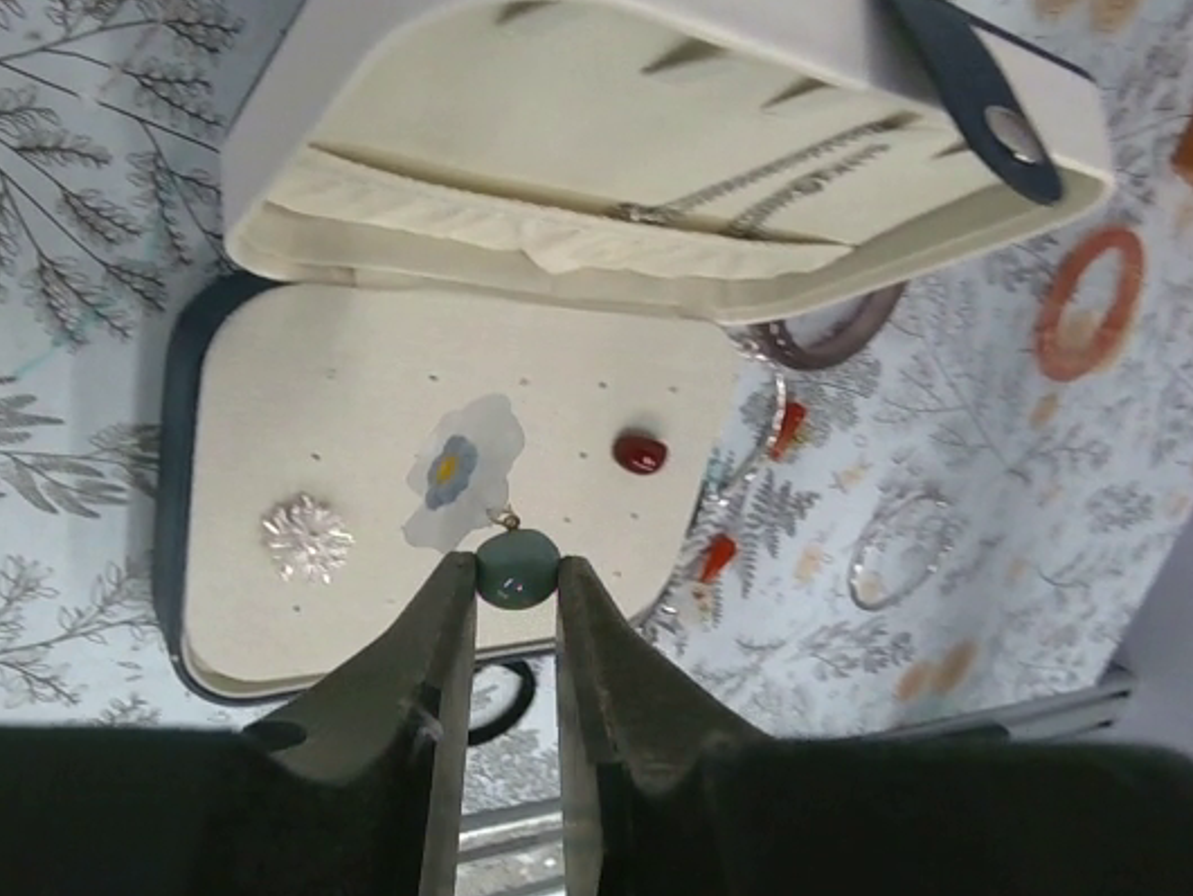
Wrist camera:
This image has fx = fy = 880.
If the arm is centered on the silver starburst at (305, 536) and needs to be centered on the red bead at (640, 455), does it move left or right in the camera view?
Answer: right
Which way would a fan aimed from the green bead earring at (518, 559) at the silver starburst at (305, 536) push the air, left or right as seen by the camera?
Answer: left
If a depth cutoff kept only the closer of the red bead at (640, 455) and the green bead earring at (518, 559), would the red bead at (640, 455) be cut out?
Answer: yes
